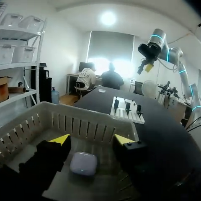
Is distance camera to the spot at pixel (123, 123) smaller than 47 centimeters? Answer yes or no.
Yes.
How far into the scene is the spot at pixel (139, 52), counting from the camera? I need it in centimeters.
250.2 centimeters.
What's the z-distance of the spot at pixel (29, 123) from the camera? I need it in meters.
0.155 meters.
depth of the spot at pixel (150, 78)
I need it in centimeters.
267.2 centimeters.
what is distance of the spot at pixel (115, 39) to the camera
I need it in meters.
2.531 meters.
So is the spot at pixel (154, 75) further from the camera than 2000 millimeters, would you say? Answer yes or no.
Yes.
